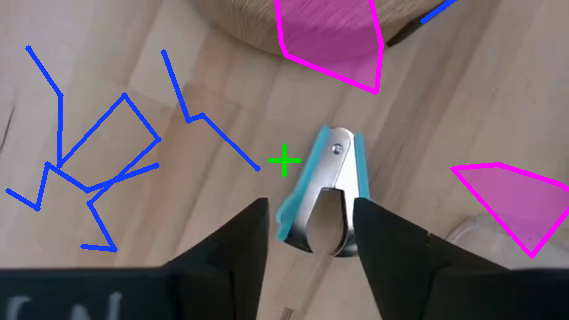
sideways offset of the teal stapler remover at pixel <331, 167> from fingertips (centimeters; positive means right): +1
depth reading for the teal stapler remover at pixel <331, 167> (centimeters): 13
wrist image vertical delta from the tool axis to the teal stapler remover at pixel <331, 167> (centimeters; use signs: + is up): +1
